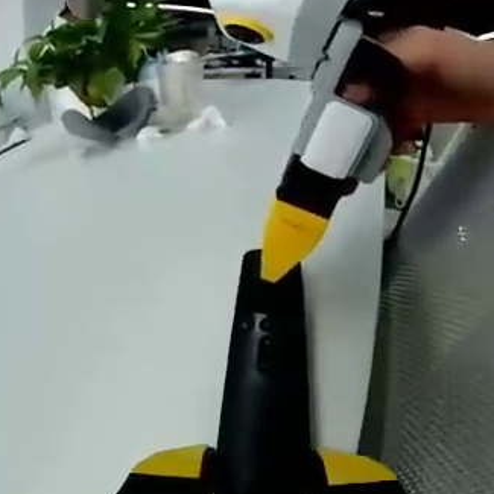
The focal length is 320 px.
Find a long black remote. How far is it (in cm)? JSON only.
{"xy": [262, 368], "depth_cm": 14.0}
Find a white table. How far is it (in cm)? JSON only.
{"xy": [23, 338], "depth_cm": 16.7}
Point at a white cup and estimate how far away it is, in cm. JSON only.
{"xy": [180, 79], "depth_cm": 45.4}
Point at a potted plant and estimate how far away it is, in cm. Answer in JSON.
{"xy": [91, 49], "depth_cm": 38.1}
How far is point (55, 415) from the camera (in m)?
0.131
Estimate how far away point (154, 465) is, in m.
0.088
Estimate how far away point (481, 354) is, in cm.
11.9
